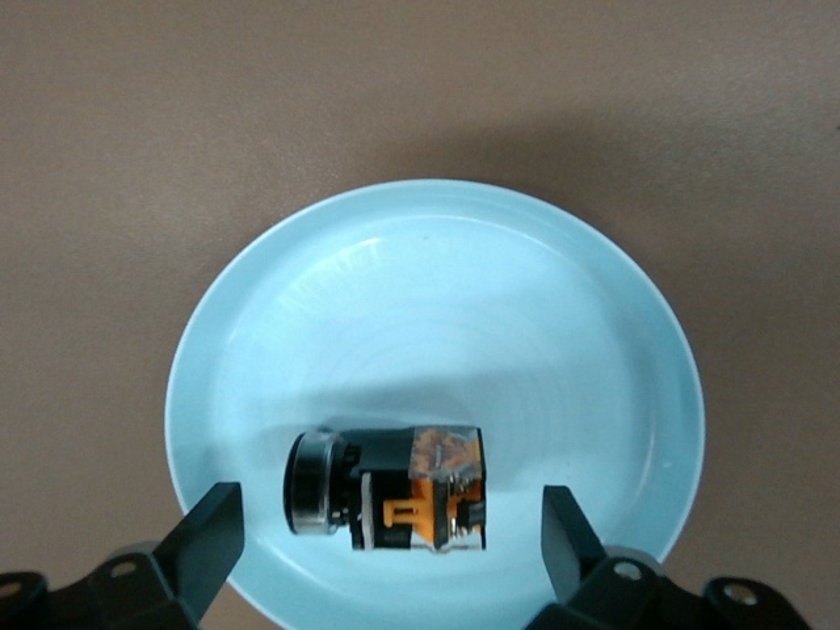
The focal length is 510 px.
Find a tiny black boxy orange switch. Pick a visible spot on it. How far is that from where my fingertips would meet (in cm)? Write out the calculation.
Where the fingertips would meet: pixel (392, 512), depth ≈ 16.4 cm
Tiny black boxy orange switch: pixel (390, 491), depth ≈ 16.2 cm
Forward = object depth - fingertip depth = 16.2 - 16.4 = -0.2 cm
Right of the fingertips ≈ 0.0 cm
Down from the fingertips ≈ -0.8 cm
Total distance = √(forward² + right² + down²) = √((-0.2)² + 0.0² + (-0.8)²) = 0.8 cm
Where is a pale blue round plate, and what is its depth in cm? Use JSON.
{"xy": [525, 315], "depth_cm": 17.7}
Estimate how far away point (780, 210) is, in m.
0.17
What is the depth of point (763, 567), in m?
0.21
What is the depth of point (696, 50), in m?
0.16
